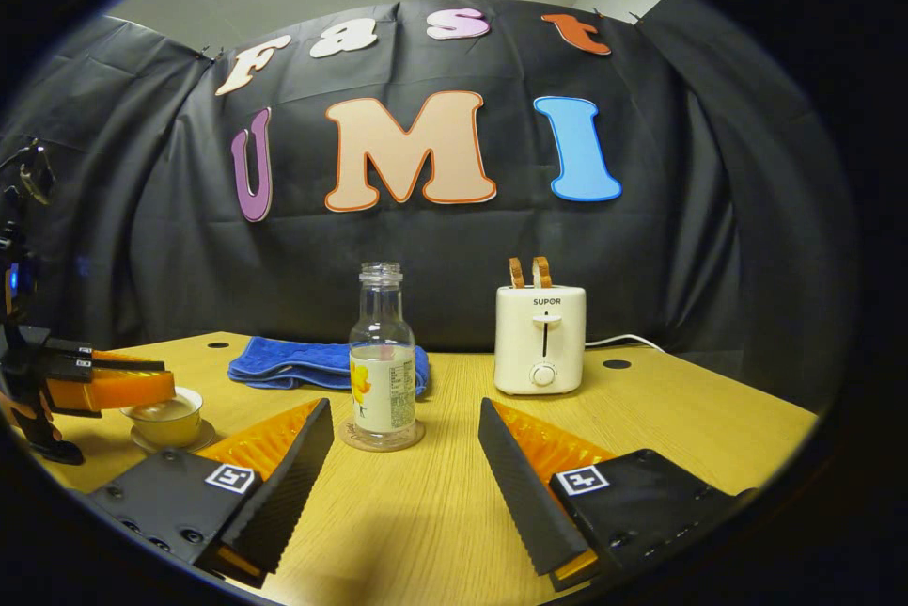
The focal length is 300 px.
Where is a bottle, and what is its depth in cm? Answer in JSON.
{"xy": [381, 334], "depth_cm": 24.9}
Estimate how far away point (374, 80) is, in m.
0.621
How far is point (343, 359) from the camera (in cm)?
44.5
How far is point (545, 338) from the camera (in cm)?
34.0
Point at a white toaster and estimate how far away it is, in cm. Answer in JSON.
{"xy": [540, 312], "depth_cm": 34.3}
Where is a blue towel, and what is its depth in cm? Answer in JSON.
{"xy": [276, 364], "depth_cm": 39.4}
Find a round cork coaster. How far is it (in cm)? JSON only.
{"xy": [348, 433], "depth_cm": 27.0}
